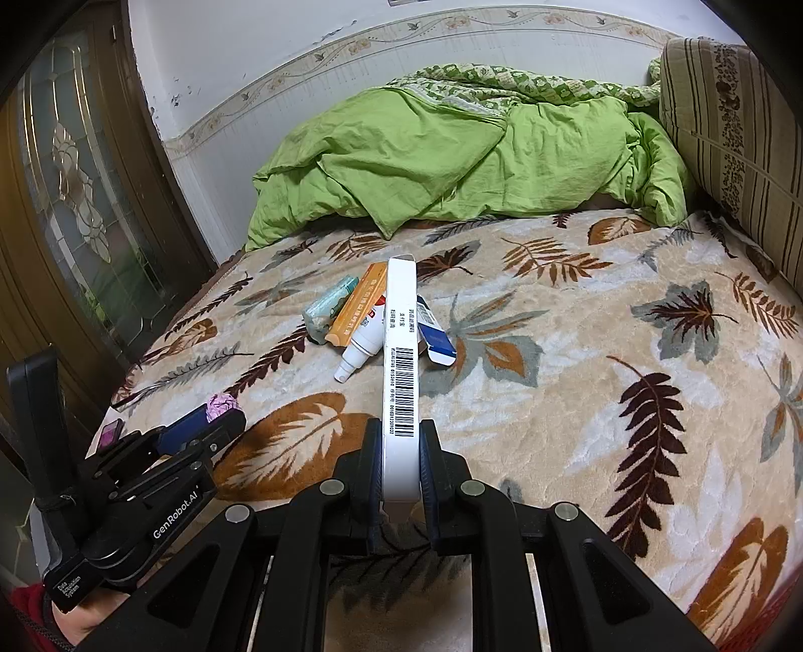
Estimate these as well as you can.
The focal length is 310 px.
**Tell me if the white box would slide into a 3 centimeters opening without touching the sides. Return a boolean.**
true

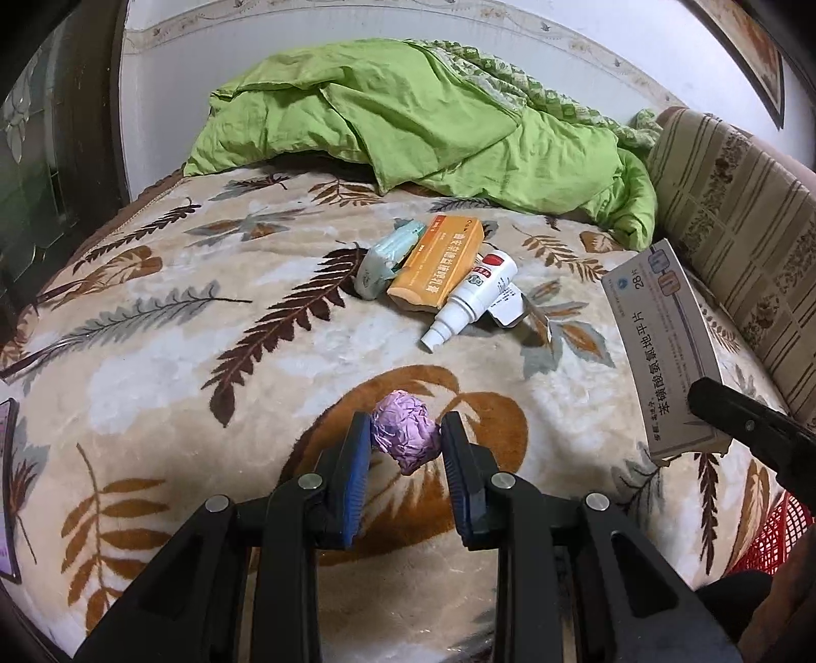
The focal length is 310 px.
**Tell me if the crumpled purple foil ball would slide into a 5 centimeters opening without touching the sides. Return a boolean.**
true

